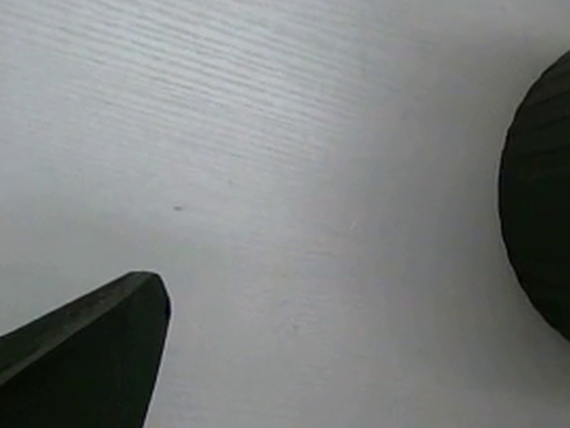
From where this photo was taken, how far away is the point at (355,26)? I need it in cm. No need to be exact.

Around 39 cm.

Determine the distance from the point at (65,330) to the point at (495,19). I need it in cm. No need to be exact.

Around 34 cm.

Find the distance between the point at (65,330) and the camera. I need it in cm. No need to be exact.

Around 12 cm.

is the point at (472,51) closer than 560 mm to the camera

Yes.

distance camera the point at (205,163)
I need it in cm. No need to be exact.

Around 37 cm.

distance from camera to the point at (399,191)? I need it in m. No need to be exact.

Around 0.40 m.

